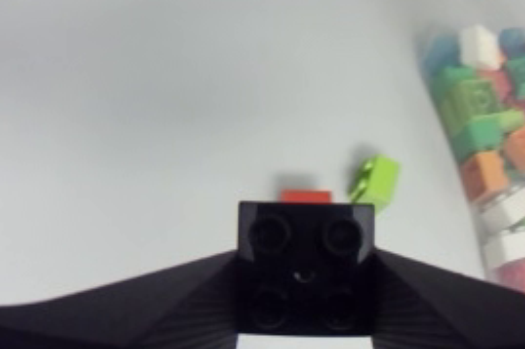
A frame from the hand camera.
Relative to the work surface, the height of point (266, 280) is 194 millimetres.
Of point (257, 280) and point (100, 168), point (100, 168) is lower.
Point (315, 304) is 194 millimetres above the work surface.
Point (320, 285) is 196 millimetres above the work surface.
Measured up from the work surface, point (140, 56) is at 0 millimetres.
